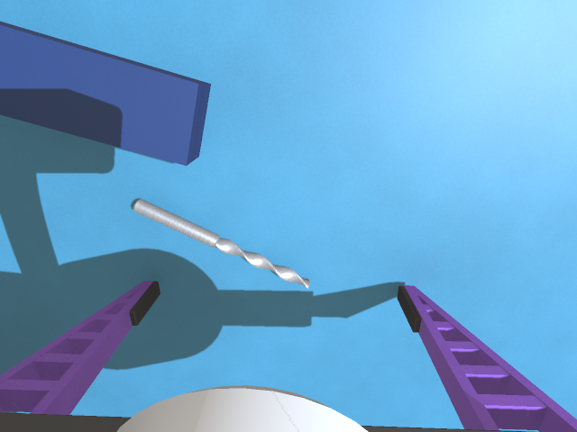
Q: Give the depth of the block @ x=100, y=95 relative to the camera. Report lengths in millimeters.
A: 96 millimeters
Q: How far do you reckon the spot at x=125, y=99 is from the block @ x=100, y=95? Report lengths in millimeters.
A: 8 millimeters
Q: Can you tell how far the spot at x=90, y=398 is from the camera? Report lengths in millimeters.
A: 174 millimeters
